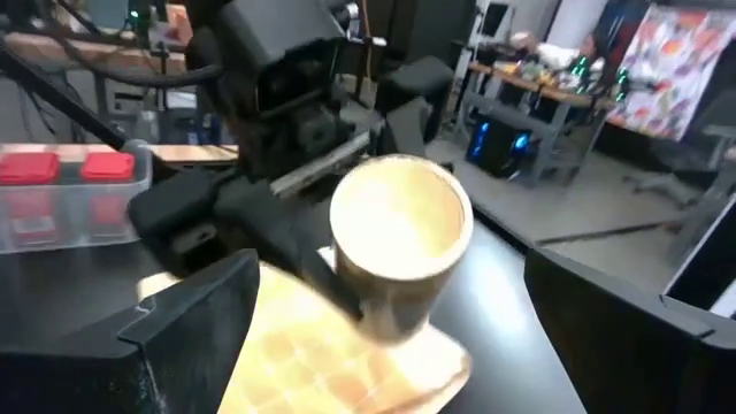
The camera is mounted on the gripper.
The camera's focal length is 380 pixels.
end effector to the lid @ 108,167 axial - 12.5 inches
the lid @ 108,167 L/R - left
